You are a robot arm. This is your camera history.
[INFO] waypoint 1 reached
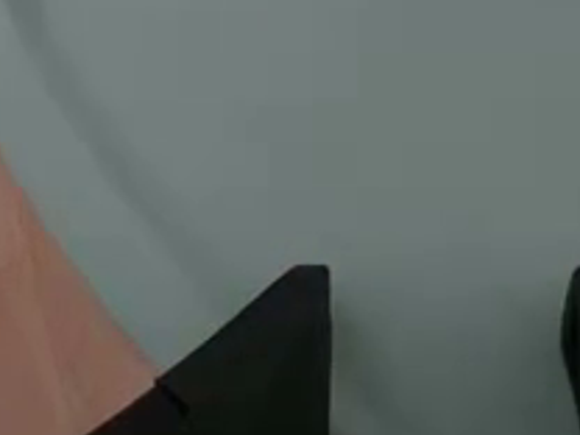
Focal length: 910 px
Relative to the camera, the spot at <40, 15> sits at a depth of 167 millimetres.
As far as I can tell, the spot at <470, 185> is 140 millimetres from the camera.
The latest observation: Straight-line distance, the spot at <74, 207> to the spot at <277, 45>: 44 millimetres.
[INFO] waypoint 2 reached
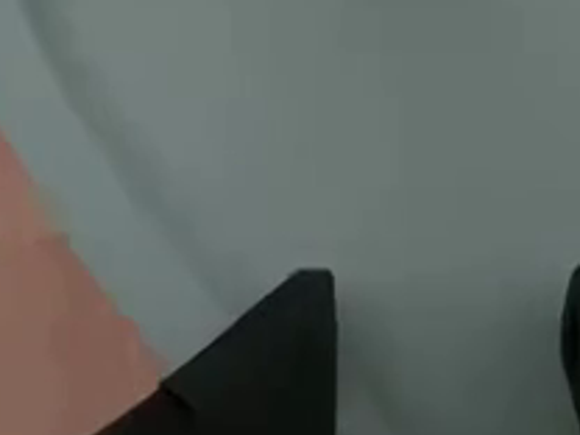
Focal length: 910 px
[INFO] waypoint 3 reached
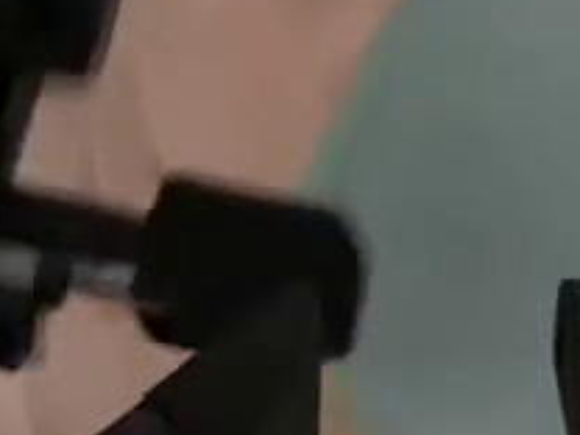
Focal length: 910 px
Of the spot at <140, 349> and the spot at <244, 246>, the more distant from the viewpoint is the spot at <140, 349>.
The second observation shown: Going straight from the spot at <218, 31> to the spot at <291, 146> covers 25 millimetres.
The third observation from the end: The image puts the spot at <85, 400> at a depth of 182 millimetres.
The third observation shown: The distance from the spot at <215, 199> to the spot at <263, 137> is 220 millimetres.
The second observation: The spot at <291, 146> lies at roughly 143 millimetres from the camera.
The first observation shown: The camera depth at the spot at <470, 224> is 138 millimetres.
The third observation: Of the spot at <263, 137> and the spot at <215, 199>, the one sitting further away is the spot at <263, 137>.
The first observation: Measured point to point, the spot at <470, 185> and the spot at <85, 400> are 89 millimetres apart.
